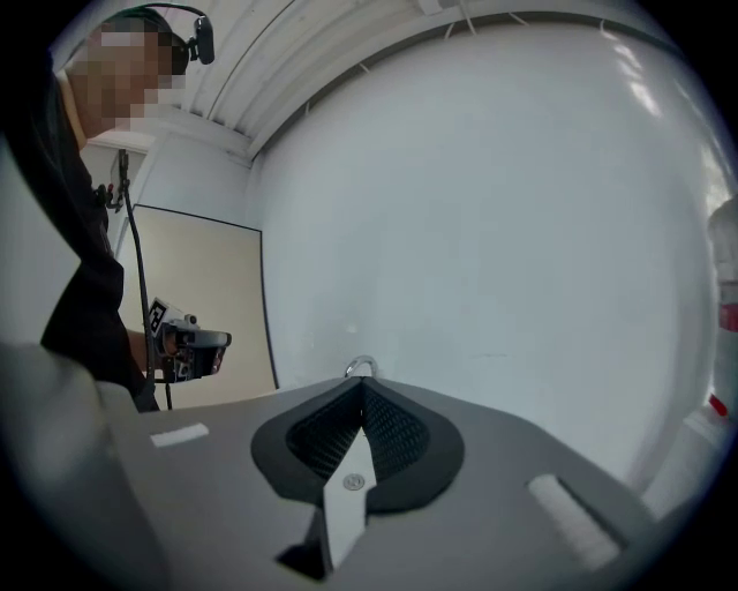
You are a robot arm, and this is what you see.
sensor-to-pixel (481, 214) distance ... 0.430 metres
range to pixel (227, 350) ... 0.820 metres
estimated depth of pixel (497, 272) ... 0.409 metres
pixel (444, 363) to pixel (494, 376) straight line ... 0.150 metres
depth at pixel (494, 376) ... 0.397 metres
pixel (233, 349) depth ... 0.847 metres
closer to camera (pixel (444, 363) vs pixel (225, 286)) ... pixel (444, 363)
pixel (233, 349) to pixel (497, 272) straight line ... 1.260 metres
